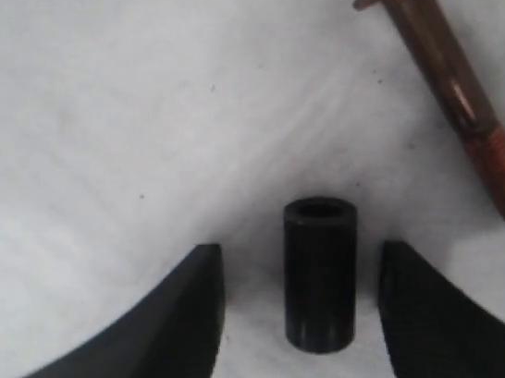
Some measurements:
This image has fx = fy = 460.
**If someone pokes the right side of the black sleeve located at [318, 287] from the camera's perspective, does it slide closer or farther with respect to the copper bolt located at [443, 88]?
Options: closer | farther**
farther

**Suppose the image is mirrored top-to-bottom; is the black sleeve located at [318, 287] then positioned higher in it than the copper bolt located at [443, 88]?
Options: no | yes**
yes

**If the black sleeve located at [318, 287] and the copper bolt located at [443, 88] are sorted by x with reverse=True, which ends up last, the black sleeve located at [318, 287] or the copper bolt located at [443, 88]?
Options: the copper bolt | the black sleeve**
the black sleeve

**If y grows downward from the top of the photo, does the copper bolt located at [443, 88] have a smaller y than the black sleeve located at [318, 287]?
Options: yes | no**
yes

